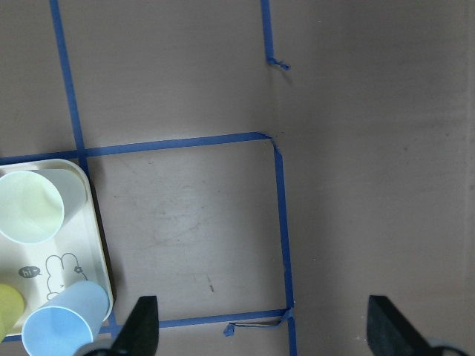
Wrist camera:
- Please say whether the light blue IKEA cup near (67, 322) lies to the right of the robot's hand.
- No.
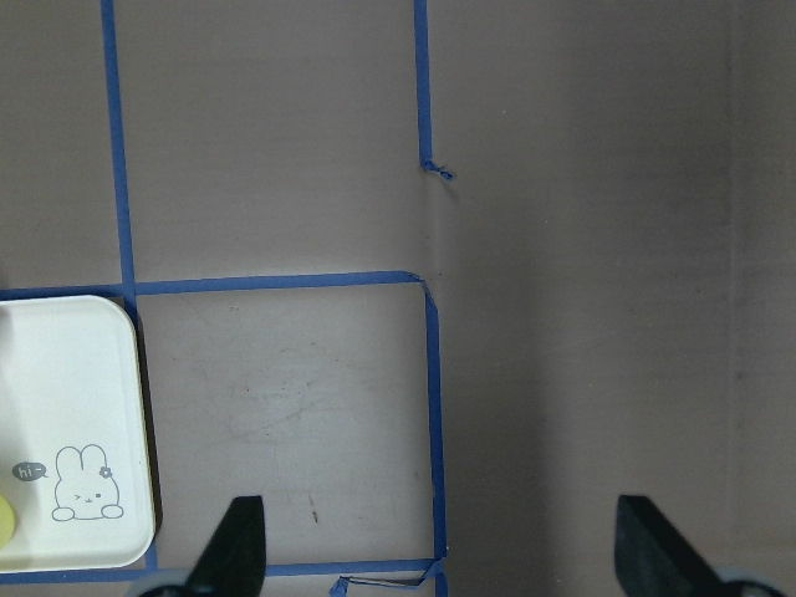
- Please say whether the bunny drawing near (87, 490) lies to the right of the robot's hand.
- No.
